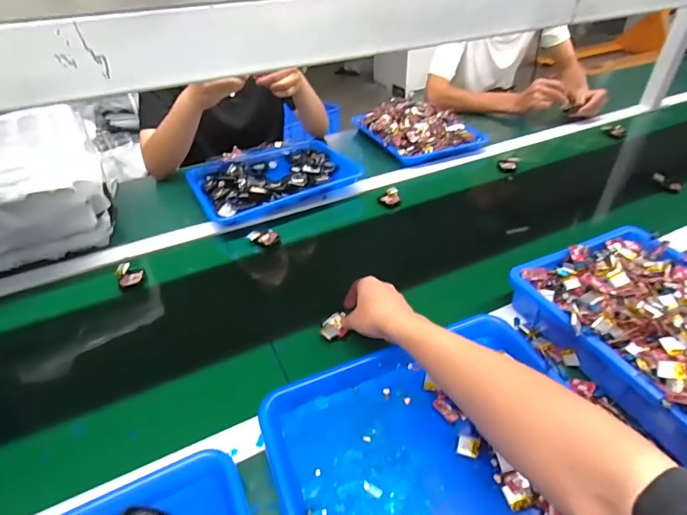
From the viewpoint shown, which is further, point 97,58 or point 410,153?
point 410,153

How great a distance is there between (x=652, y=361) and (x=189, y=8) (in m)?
0.521

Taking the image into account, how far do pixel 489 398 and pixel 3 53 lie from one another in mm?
400

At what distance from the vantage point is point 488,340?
0.515 m

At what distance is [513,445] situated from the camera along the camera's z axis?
0.325 meters

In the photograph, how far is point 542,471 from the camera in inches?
11.85

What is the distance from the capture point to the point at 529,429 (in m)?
0.311

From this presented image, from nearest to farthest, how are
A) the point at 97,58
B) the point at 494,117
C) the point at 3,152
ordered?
1. the point at 97,58
2. the point at 3,152
3. the point at 494,117

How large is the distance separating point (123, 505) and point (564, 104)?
121.1 cm

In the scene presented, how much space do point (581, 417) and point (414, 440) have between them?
0.183m

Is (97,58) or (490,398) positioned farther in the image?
(490,398)

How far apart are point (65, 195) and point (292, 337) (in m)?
0.414

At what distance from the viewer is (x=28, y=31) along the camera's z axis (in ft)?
0.646

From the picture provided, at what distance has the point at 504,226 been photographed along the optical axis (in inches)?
59.03

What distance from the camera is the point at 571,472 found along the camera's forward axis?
0.283 metres

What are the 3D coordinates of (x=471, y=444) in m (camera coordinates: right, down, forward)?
(0.132, 0.194, 0.413)

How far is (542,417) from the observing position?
30.6 centimetres

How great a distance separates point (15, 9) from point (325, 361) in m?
0.448

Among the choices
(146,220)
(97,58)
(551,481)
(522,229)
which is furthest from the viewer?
(522,229)

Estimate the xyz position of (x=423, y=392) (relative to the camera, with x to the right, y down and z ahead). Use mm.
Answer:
(94, 159, 467)

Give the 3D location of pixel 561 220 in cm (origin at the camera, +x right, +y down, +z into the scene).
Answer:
(76.2, -12.8, 138.9)

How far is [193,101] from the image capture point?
767mm

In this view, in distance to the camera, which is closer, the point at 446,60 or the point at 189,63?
the point at 189,63
